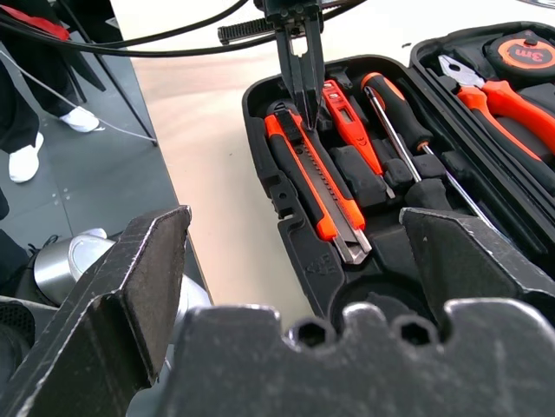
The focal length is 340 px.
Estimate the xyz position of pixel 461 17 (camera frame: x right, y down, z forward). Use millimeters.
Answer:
(202, -204, 369)

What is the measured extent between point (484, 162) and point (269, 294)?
160 mm

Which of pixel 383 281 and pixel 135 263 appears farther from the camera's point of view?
pixel 383 281

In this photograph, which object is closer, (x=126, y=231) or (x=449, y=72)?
(x=126, y=231)

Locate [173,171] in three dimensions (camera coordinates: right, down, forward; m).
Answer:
(-0.079, -0.027, 0.270)

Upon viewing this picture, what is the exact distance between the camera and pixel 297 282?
211mm

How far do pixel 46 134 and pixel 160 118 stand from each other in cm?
142.9

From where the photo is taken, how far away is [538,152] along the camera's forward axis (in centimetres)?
23.1

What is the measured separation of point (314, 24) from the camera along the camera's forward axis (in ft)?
0.753

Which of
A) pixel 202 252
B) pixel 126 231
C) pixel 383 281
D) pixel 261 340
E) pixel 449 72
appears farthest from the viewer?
pixel 449 72

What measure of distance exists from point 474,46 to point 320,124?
16.4 cm

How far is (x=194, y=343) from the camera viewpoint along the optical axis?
49mm

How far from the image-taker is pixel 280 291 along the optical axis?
208mm

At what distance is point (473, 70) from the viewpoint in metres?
0.283

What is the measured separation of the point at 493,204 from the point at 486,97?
0.093 m

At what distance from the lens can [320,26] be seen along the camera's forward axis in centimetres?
23.5

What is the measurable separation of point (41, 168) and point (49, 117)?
0.311 metres

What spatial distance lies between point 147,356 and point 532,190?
230mm

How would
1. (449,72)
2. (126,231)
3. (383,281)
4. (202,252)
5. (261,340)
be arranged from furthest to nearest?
(449,72) > (202,252) > (383,281) > (126,231) > (261,340)

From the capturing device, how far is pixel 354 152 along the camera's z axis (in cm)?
23.6

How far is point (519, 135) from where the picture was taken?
24.1cm

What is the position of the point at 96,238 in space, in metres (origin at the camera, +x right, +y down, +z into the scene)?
(-0.192, 0.035, 0.368)

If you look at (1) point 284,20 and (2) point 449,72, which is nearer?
(1) point 284,20
